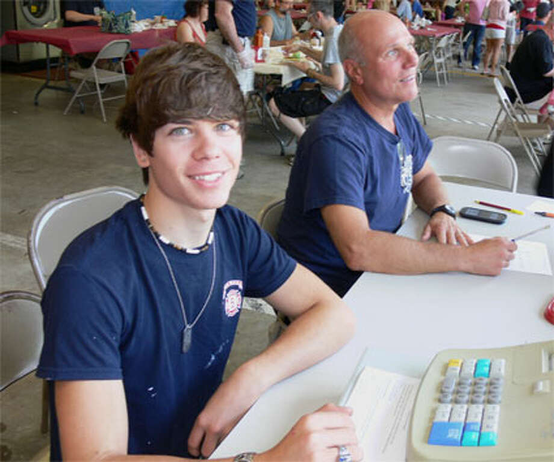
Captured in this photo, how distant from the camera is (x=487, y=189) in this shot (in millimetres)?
2369

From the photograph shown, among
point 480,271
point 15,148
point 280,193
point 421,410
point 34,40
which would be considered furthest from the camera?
point 34,40

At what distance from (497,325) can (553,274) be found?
0.38 meters

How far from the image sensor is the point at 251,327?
2959 millimetres

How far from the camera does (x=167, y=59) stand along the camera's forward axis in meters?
1.07

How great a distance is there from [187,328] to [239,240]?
226 mm

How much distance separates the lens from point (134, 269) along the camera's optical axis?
1.07 meters

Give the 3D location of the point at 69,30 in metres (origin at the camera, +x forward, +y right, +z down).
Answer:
(7.15, -2.33, -2.25)

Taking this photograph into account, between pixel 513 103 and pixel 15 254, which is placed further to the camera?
pixel 513 103

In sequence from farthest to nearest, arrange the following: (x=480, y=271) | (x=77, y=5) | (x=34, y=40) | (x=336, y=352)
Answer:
(x=77, y=5), (x=34, y=40), (x=480, y=271), (x=336, y=352)

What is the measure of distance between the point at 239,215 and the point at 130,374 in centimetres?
40

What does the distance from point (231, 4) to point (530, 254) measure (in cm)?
368

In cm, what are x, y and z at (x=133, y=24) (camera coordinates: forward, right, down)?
(742, -166, -240)

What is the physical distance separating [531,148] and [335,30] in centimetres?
189

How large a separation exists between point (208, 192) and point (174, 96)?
17 cm

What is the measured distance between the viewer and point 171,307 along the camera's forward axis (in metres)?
1.13

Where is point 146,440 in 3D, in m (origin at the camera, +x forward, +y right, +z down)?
(1.18, -0.24, 0.39)

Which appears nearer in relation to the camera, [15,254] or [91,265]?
[91,265]

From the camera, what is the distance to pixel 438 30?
10.9 m

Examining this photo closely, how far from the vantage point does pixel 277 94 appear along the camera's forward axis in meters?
5.40

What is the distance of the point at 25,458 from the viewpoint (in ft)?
6.89

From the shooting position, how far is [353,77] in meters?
2.08

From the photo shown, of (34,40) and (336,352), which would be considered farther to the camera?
(34,40)
